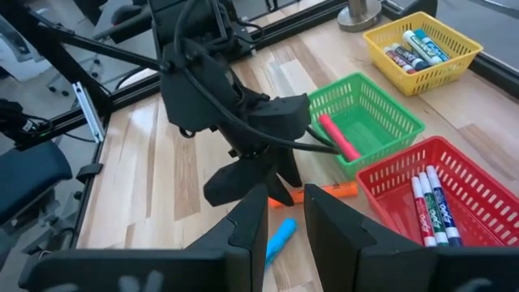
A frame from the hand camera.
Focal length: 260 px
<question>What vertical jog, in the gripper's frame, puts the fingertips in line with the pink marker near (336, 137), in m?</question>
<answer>0.068 m down</answer>
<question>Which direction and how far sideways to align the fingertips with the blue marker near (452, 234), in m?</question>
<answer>0.193 m to the right</answer>
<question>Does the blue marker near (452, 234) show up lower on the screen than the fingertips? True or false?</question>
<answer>true</answer>
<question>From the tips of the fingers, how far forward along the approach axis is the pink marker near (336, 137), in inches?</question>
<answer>10.9 in</answer>
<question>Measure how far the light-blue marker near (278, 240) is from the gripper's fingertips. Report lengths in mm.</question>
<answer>241 mm</answer>
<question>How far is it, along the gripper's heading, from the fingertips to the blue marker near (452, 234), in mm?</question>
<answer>130 mm</answer>
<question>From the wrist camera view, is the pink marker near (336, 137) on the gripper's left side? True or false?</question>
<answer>false</answer>
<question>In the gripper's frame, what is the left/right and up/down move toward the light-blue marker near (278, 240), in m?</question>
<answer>0.011 m to the right and 0.169 m down</answer>
